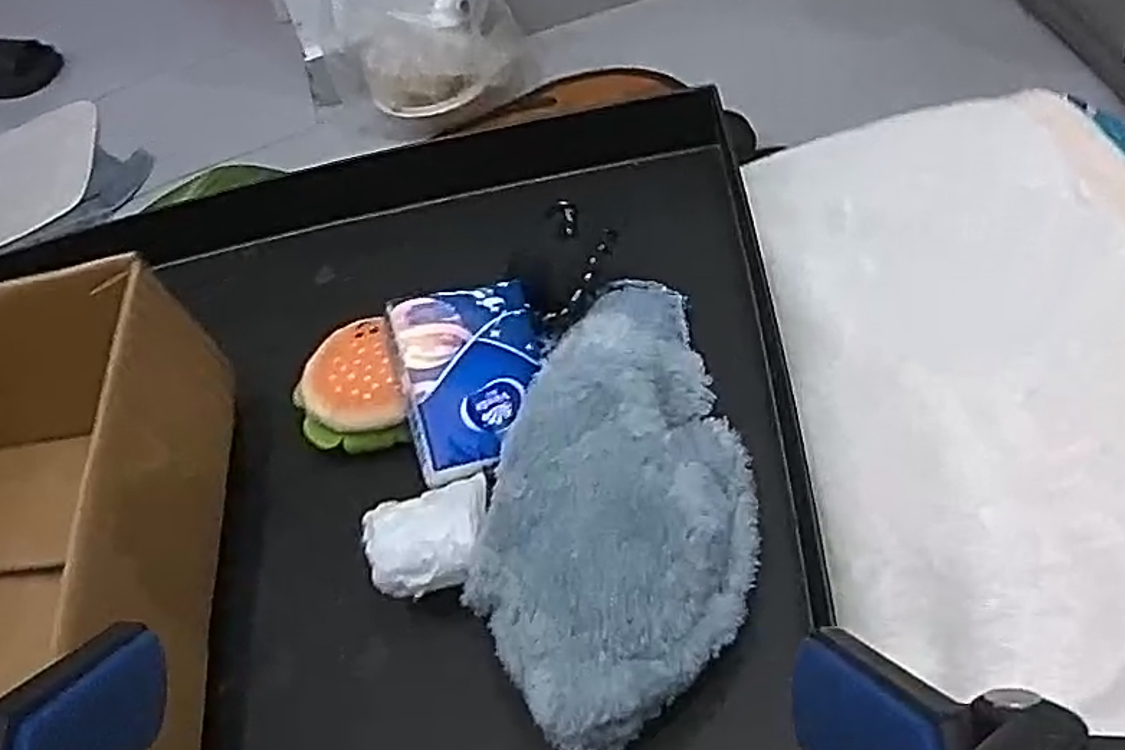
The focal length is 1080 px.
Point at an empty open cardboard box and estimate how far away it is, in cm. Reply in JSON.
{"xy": [3, 494], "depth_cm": 45.0}
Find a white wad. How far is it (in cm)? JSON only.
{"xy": [425, 546], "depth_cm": 35.1}
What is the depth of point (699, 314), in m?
0.418
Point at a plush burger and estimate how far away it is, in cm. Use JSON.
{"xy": [356, 380], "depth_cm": 40.8}
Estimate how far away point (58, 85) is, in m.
1.668
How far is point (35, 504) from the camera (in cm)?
44.1
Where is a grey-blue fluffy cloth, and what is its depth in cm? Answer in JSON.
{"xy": [623, 529], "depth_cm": 30.7}
